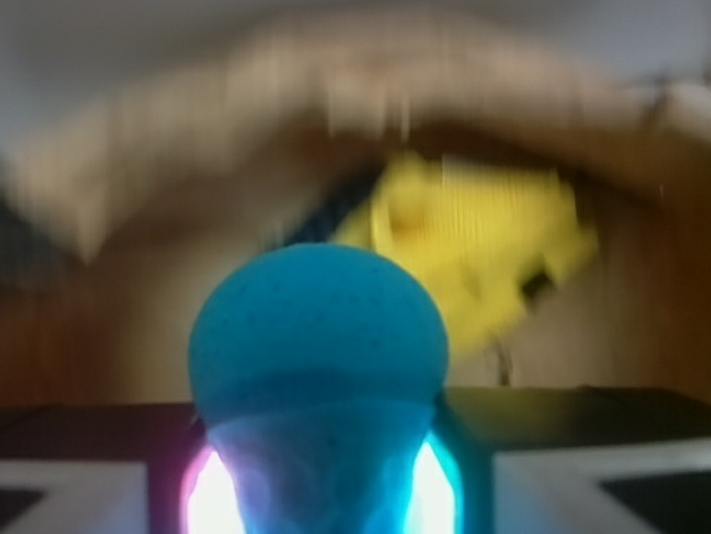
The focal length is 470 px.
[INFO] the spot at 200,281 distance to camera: 21 centimetres.
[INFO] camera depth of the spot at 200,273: 21 centimetres.
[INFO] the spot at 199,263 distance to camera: 21 centimetres.
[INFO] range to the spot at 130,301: 20 centimetres.
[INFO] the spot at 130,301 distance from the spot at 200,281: 3 centimetres.
